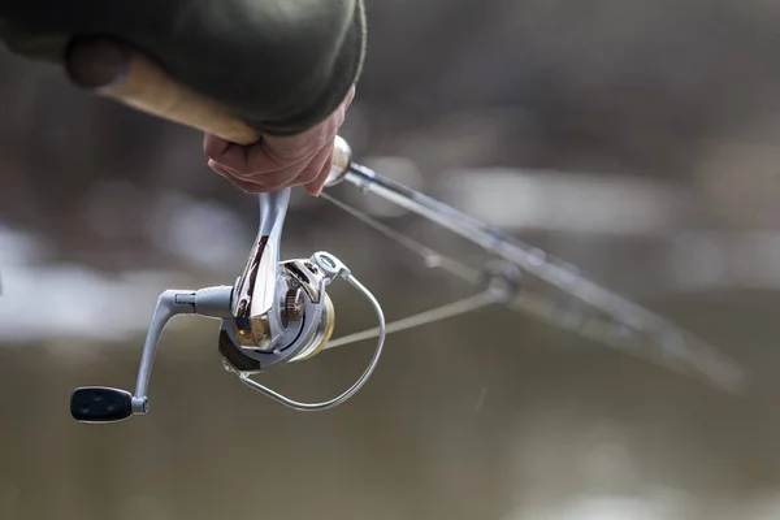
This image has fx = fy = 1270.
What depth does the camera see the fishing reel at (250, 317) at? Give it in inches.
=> 27.5 inches
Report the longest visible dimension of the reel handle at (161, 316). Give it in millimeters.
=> 104 millimeters
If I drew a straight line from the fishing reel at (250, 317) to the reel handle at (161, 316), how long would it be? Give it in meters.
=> 0.057 meters
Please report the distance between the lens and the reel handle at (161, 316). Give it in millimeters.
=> 721 millimeters
